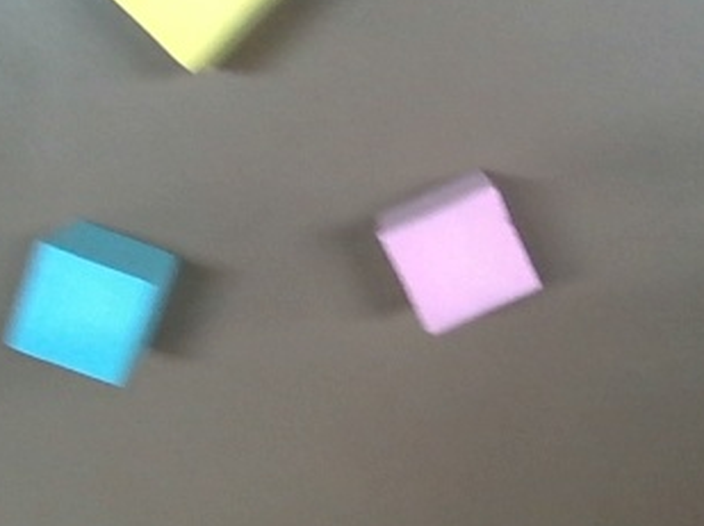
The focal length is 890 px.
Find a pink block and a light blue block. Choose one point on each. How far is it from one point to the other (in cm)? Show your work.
Pink block: pixel (454, 247), depth ≈ 45.6 cm
Light blue block: pixel (94, 283), depth ≈ 45.4 cm
Offset across the image ≈ 18.6 cm
Depth offset = 45.6 − 45.4 = 0.2 cm
Straight-line distance = √(offset across the image² + depth offset²) = √(18.6² + 0.2²) = 18.6 cm
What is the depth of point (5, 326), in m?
0.521
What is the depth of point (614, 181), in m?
0.510
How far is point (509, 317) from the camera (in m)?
0.529
